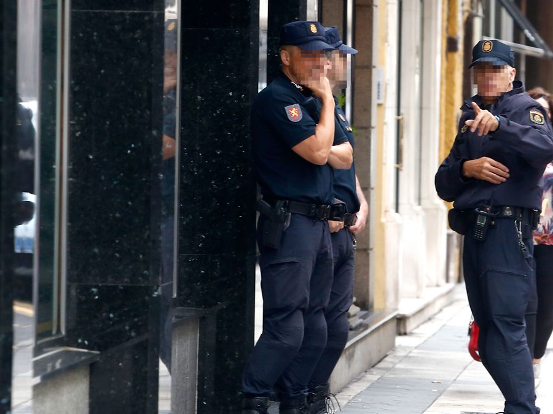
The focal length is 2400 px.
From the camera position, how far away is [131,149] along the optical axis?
28.9 feet

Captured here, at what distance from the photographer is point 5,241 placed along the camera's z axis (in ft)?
20.7

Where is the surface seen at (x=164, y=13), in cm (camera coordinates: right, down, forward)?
(-41, -71, 875)

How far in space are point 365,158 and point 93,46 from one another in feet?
23.5

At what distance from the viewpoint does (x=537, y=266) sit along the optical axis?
44.6ft

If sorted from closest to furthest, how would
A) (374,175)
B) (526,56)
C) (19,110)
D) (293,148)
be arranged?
(19,110)
(293,148)
(374,175)
(526,56)

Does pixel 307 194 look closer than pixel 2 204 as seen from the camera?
No

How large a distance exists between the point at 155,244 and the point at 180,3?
199 cm

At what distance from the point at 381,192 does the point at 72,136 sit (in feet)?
27.2

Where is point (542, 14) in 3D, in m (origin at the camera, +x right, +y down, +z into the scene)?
(4.27, -3.09, 38.47)

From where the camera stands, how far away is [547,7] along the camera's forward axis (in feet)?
126

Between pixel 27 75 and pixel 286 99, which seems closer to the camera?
pixel 27 75

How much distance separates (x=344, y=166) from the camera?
10.7 meters

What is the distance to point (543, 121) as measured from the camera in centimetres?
1112

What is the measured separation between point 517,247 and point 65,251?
2.81m

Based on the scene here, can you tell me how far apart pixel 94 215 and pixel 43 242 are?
0.26 metres

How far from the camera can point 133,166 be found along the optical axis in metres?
8.84

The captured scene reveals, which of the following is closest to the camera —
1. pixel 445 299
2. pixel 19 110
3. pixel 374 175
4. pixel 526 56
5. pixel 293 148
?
pixel 19 110

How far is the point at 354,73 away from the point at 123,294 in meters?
5.28

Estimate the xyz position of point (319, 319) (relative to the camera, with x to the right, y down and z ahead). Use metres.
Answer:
(0.20, 0.52, 11.09)

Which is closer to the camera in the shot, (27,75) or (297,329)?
(27,75)

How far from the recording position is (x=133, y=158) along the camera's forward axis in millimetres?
8836

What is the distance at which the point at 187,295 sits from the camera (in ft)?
36.8
